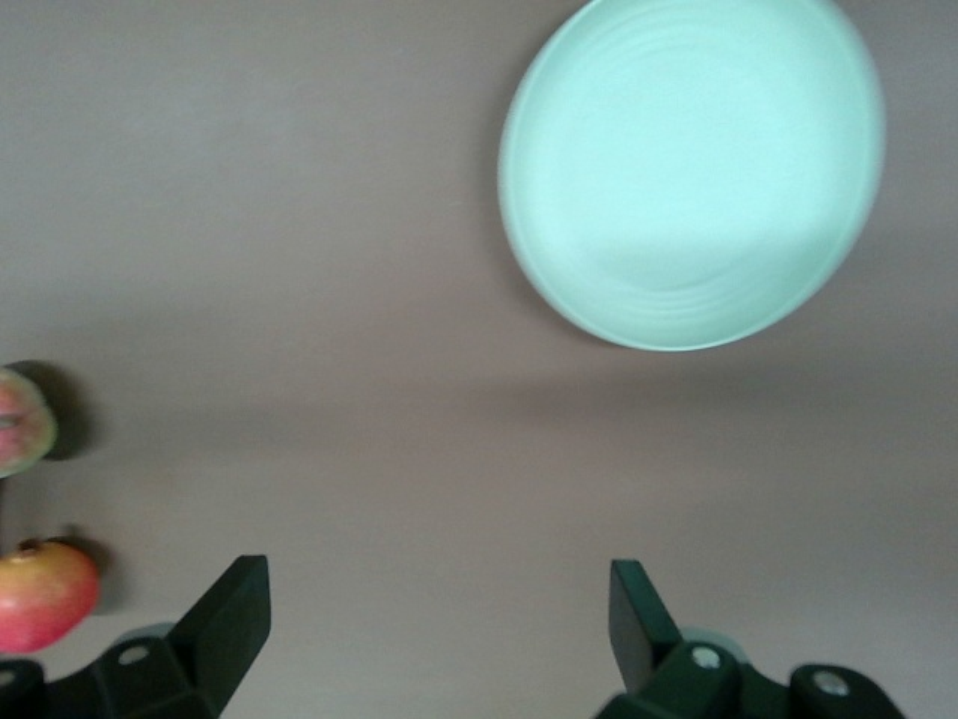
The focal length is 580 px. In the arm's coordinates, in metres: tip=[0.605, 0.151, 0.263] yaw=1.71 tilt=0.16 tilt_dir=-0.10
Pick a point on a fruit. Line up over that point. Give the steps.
Fruit: pixel (48, 577)
Spot straight below the gripper: (477, 346)
Gap right in the picture ≈ -0.324 m
Gap up in the picture ≈ -0.166 m
Picture right, in the arm's axes = (cos(yaw), sin(yaw)) = (cos(1.71), sin(1.71)) = (-0.139, 0.990)
Picture up, in the arm's axes = (-sin(yaw), cos(yaw)) = (-0.990, -0.139)
Move = gap right * picture right + gap up * picture up = -0.324 * (-0.139, 0.990) + (-0.166) * (-0.990, -0.139) = (0.209, -0.298) m
Target = tip + move = (0.605, 0.151) + (0.209, -0.298) = (0.814, -0.147) m
Length of the move = sqrt(0.209^2 + (-0.298)^2) = 0.364 m
Lined up already (within 0.02 m)? 0.364 >= 0.02, so no
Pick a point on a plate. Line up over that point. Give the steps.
Plate: pixel (693, 149)
Spot straight below the gripper: (477, 346)
Gap right in the picture ≈ 0.140 m
Gap up in the picture ≈ 0.130 m
Picture right, in the arm's axes = (cos(yaw), sin(yaw)) = (cos(1.71), sin(1.71)) = (-0.139, 0.990)
Picture up, in the arm's axes = (-sin(yaw), cos(yaw)) = (-0.990, -0.139)
Move = gap right * picture right + gap up * picture up = 0.140 * (-0.139, 0.990) + 0.130 * (-0.990, -0.139) = (-0.148, 0.121) m
Target = tip + move = (0.605, 0.151) + (-0.148, 0.121) = (0.457, 0.272) m
Length of the move = sqrt((-0.148)^2 + 0.121^2) = 0.191 m
Lined up already (within 0.02 m)? 0.191 >= 0.02, so no
